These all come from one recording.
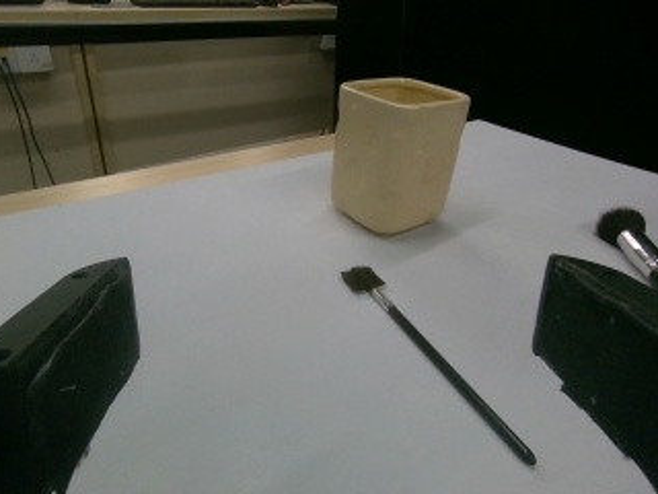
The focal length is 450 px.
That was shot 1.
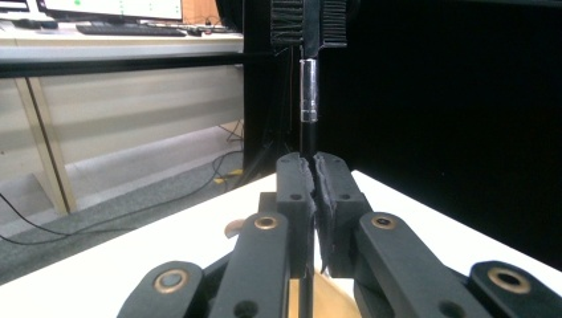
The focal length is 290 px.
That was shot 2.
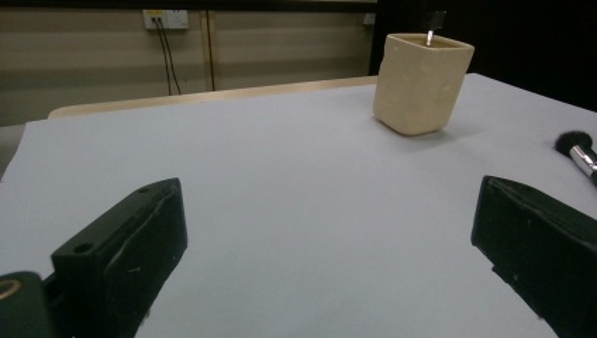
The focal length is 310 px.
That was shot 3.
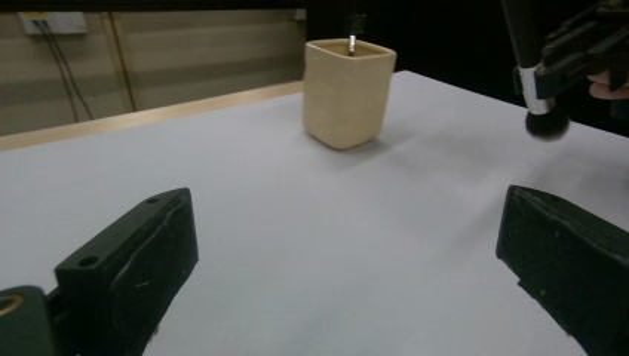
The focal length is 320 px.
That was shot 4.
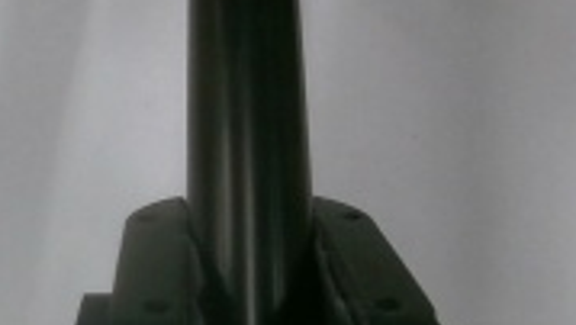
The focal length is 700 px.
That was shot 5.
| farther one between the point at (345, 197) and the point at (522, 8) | The point at (522, 8) |
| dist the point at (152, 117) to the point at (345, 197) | 5.0 centimetres |
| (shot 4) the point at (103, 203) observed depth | 27.5 centimetres |
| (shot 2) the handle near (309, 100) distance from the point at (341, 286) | 12.7 centimetres |
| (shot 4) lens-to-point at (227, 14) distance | 150.8 centimetres |
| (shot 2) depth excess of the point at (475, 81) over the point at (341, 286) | 57.1 centimetres |
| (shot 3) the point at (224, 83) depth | 155.7 centimetres |
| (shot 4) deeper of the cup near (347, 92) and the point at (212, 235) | The cup near (347, 92) |
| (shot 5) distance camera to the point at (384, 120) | 18.0 centimetres |
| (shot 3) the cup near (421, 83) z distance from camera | 34.3 centimetres |
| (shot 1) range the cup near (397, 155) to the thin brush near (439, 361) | 15.2 centimetres |
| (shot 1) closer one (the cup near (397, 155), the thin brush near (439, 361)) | The thin brush |
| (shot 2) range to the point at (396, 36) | 85.4 centimetres |
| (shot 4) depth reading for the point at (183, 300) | 20.4 centimetres |
